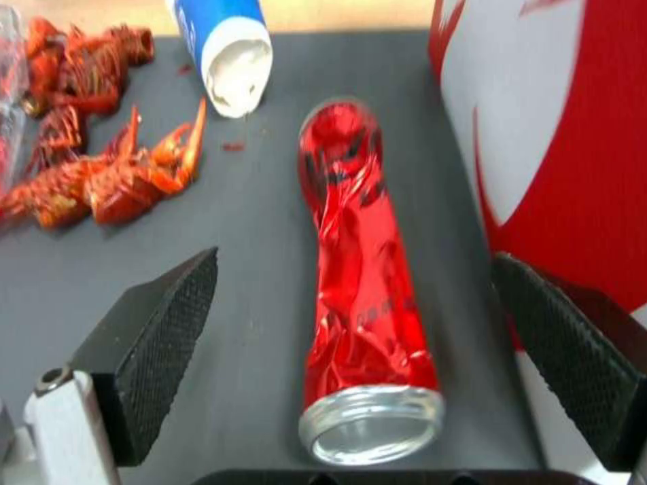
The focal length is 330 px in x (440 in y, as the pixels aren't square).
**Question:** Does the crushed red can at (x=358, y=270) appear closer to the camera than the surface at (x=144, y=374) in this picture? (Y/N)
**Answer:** N

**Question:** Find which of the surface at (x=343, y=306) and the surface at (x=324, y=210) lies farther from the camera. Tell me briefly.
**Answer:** The surface at (x=324, y=210) sits farther back.

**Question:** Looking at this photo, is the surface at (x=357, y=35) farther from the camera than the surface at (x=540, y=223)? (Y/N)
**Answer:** Y

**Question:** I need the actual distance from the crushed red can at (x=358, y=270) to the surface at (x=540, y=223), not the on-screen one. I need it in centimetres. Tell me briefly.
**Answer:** It comes to 7 cm.

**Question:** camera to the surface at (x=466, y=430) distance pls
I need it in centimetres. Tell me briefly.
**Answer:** That's 14 cm.

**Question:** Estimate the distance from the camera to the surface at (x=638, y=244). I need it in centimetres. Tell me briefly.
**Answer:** Maybe 9 cm.

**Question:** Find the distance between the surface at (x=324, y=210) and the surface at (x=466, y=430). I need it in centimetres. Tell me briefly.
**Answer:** ~10 cm

